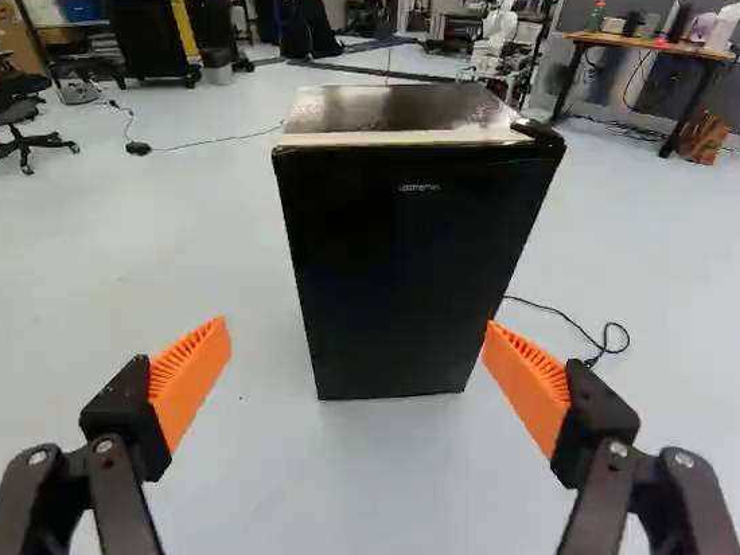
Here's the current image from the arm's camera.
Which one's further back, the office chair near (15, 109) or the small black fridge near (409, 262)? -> The office chair is more distant.
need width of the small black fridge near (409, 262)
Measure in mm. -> roughly 465 millimetres
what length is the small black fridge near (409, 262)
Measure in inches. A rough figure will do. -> Somewhere around 35 inches.
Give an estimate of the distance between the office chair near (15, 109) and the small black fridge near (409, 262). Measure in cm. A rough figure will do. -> My estimate is 296 centimetres.
